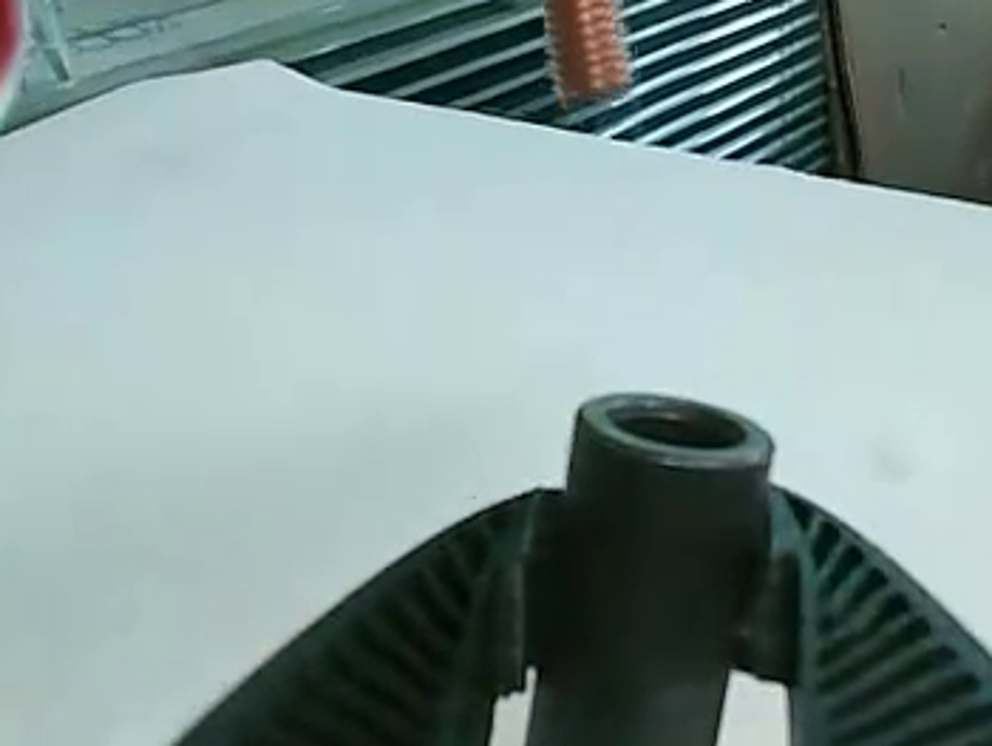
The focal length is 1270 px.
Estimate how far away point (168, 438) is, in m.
0.380
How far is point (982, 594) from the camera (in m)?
0.289
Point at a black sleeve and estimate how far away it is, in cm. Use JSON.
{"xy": [644, 702], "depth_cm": 11.9}
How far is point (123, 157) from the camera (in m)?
0.636
